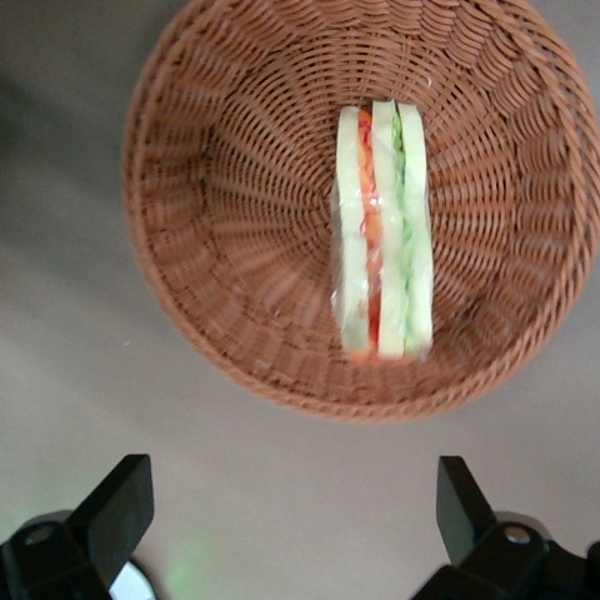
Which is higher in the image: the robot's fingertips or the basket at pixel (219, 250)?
The basket at pixel (219, 250)

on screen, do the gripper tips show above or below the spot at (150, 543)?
Above

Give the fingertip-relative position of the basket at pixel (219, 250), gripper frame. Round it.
Left 7 cm, then up 6 cm, then forward 22 cm

